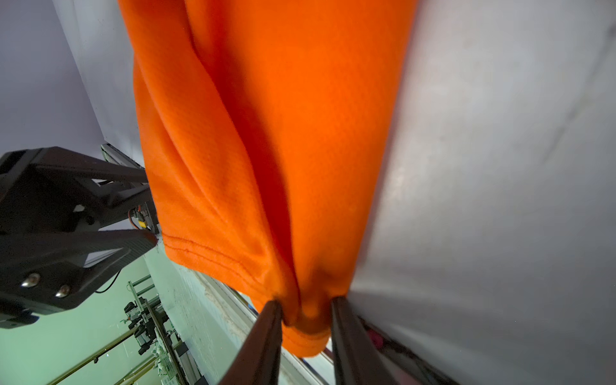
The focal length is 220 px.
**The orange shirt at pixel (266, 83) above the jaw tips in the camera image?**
yes

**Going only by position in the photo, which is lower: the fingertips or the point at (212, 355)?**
the point at (212, 355)

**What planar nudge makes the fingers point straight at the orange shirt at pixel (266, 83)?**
left: 12 mm / up: 85 mm

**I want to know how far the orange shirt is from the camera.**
approx. 66 mm

